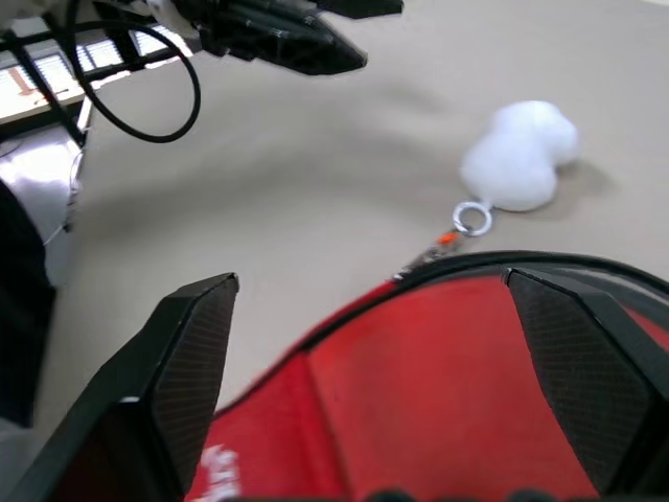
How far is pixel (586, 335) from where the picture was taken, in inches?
I'd estimate 2.8 inches.
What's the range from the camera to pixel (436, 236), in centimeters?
About 24.2 centimeters.
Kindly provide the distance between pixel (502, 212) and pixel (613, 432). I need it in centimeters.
Estimated: 19.6 centimeters.
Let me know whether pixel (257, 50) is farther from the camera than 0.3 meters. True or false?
false
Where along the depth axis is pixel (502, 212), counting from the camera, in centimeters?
Maybe 24.5 centimeters.
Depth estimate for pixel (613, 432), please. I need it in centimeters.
About 6.5 centimeters from the camera.
